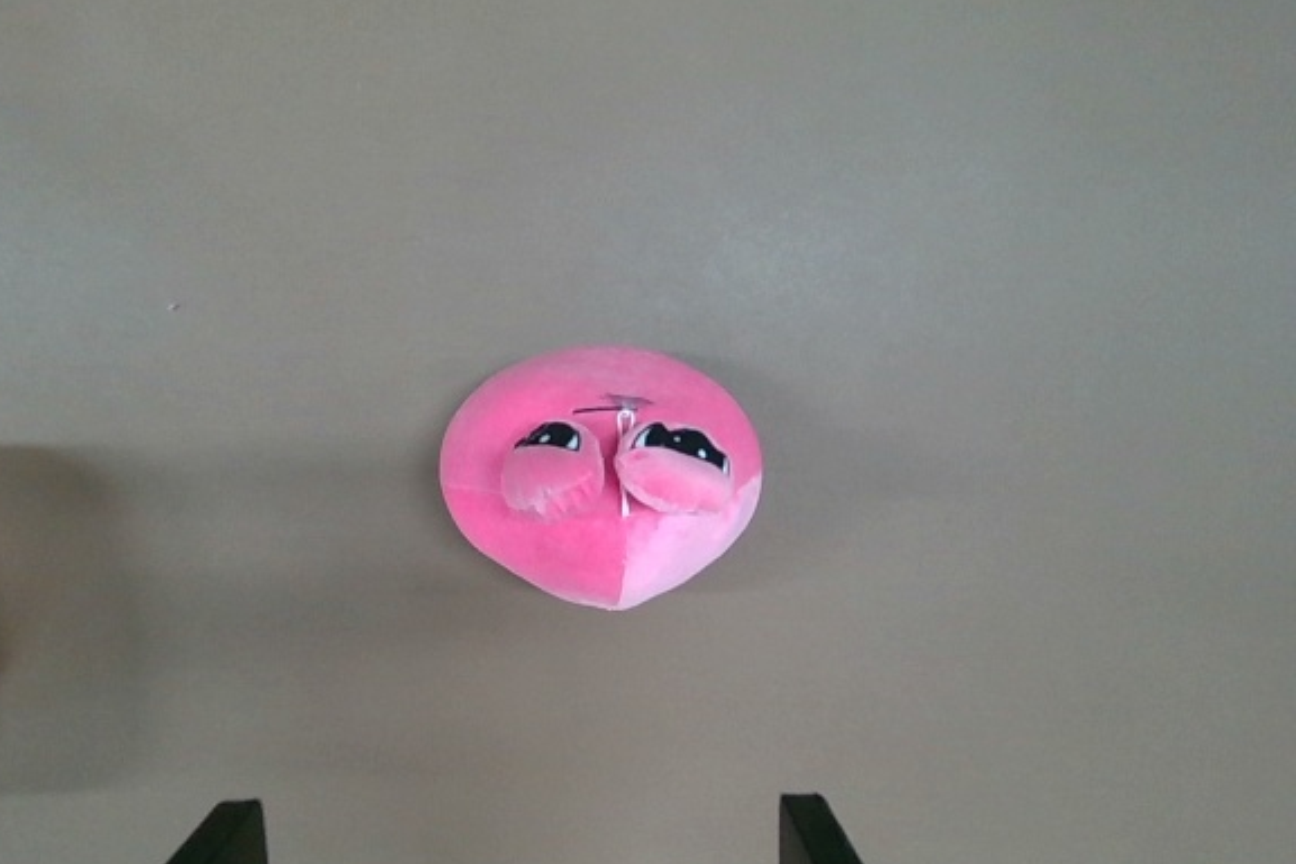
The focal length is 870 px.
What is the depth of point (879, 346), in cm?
57.4
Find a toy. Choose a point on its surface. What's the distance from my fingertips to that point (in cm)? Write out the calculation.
Where the fingertips would meet: pixel (525, 813), depth ≈ 16.4 cm
Toy: pixel (600, 470), depth ≈ 41.2 cm
Ahead = object depth − fingertip depth = 41.2 − 16.4 = 24.8 cm
Right of the fingertips ≈ 2.0 cm
Down from the fingertips ≈ -7.3 cm
Distance = √(ahead² + right² + down²) = √(24.8² + 2.0² + (-7.3)²) = 25.9 cm
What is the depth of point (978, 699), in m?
0.62
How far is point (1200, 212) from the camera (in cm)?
55.4
